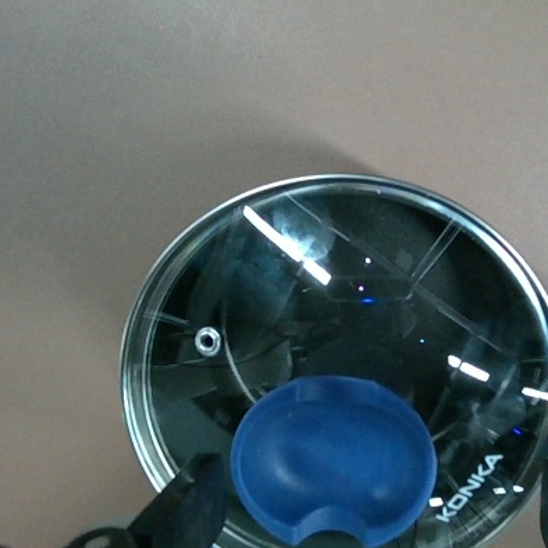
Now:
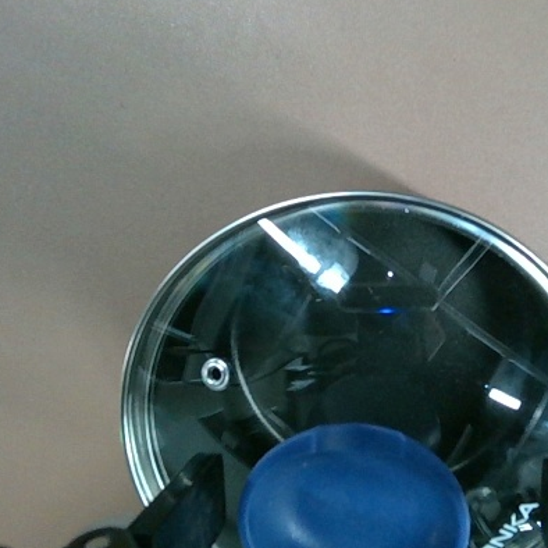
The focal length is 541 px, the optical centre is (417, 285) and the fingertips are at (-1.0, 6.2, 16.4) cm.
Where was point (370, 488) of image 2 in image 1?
[348, 434]
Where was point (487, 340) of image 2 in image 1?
[457, 318]
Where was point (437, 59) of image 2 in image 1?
[408, 57]
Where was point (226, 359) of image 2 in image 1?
[217, 328]
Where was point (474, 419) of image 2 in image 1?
[447, 389]
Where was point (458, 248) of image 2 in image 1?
[431, 232]
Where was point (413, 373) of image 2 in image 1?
[390, 347]
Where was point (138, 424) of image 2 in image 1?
[137, 401]
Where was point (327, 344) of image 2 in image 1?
[314, 328]
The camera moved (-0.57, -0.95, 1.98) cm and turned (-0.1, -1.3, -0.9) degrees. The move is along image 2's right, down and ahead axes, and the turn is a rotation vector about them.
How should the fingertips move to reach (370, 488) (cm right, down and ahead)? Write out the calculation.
Same point in image 1: (348, 434)
Lens distortion: small
Corrected for the turn = (348, 434) rotated by (0.1, 1.3, 0.9) degrees = (358, 432)
Disparity in y = 432 - 488 = -56 px
Pixels from centre = 432 - 285 = 147 px
Depth = (focal length * move down - pixels from centre * move ahead) / disparity = (541 * (-0.95) - 147 * 1.98) / (-56) = (-513.95 - 291.06) / (-56) = -805.01 / (-56) = 14.4 cm
Right of the camera = (x - centre x) * depth / focal length = (370 - 417) * 14.4 / 541 = -1.3 cm
Down from the camera = (y - centre y) * depth / focal length = (488 - 285) * 14.4 / 541 = 5.4 cm
Offset = (right, down, depth) - fingertips = (-1.3, 5.4, 14.4) - (-1.0, 6.2, 16.4) = (-0.3, -0.8, -2.0) cm
Between the fingers? yes
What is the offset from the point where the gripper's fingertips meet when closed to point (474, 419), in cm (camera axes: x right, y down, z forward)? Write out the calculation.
Same point in image 1: (447, 389)
Lens distortion: small
Corrected for the turn = (447, 389) rotated by (0.1, 1.3, 0.9) degrees = (458, 389)
Disparity in y = 389 - 419 = -30 px
Pixels from centre = 389 - 285 = 104 px
Depth = (focal length * move down - pixels from centre * move ahead) / disparity = (541 * (-0.95) - 104 * 1.98) / (-30) = (-513.95 - 205.92) / (-30) = -719.87 / (-30) = 24.0 cm
Right of the camera = (x - centre x) * depth / focal length = (474 - 417) * 24.0 / 541 = 2.5 cm
Down from the camera = (y - centre y) * depth / focal length = (419 - 285) * 24.0 / 541 = 5.9 cm
Offset = (right, down, depth) - fingertips = (2.5, 5.9, 24.0) - (-1.0, 6.2, 16.4) = (3.5, -0.3, 7.6) cm
Between the fingers? no
